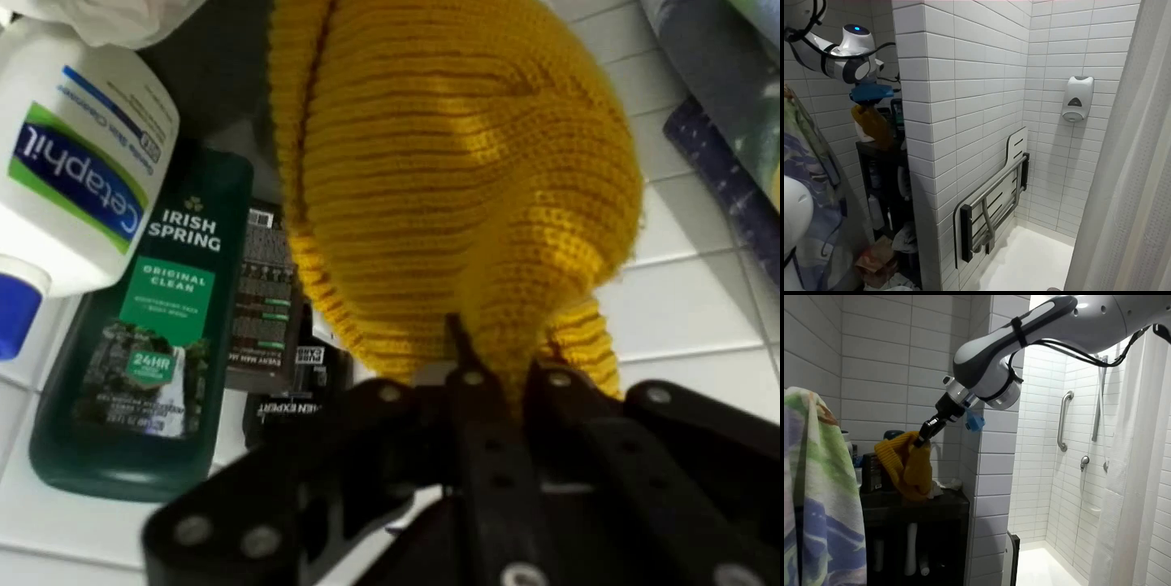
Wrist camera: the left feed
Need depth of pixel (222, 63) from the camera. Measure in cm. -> It's 33.5 centimeters away.
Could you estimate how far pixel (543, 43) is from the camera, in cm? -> Looks like 15.8 centimeters.
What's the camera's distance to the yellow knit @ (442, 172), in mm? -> Somewhere near 160 millimeters.
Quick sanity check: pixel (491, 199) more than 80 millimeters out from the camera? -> yes
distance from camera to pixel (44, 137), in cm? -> 27.4 centimeters or so.
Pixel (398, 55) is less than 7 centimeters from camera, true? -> no
